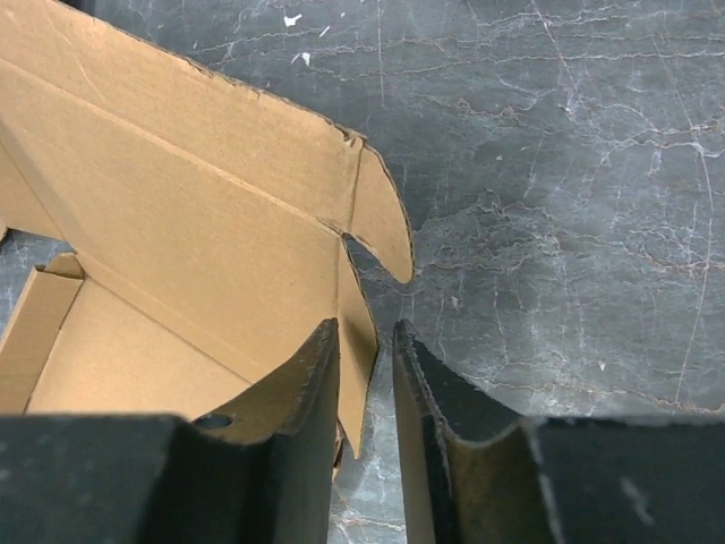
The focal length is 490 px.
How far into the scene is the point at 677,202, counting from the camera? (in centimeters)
The depth is 22 cm.
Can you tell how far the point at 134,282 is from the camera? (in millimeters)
Looks like 269 mm.
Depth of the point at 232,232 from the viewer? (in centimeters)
16 cm or so.
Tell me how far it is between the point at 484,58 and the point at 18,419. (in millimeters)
I'd say 255 mm.
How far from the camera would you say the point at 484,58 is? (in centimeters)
Around 24 cm.
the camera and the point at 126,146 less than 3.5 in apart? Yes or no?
no
